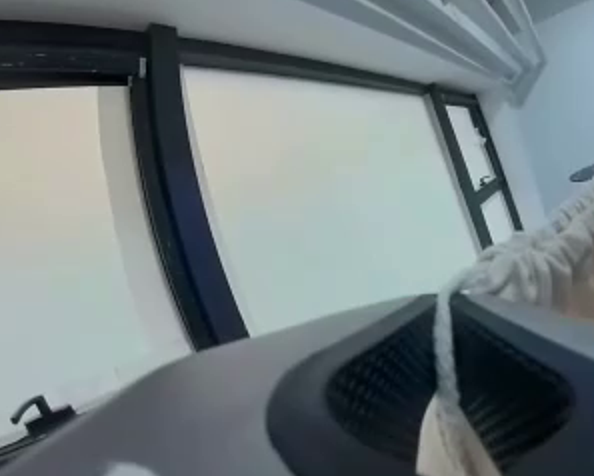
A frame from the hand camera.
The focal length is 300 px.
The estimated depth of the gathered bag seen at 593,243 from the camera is 104 mm.
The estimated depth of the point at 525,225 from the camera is 2175 mm.
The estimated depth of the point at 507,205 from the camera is 2220 mm.
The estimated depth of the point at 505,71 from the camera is 2024 mm.
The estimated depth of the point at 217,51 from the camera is 865 mm.
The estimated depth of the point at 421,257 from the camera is 1401 mm.
